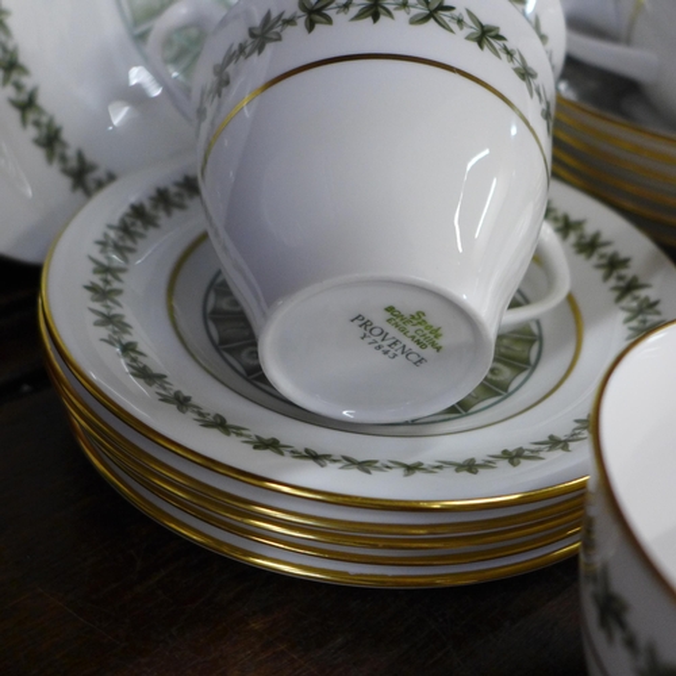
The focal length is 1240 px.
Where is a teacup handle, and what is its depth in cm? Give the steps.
Pixel: (554, 280)
Opposite edges: (513, 327), (560, 239)
Size in pixels = sqrt((560 - 513)^2 + (327 - 239)^2) = 100 px
Real size: about 2.2 cm
Depth = focal length * real size / size in pixels = 1240 * 2.2 / 100 = 27.3 cm
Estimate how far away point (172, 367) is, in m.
0.25
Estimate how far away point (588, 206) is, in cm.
31.1
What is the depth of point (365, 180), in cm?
22.4
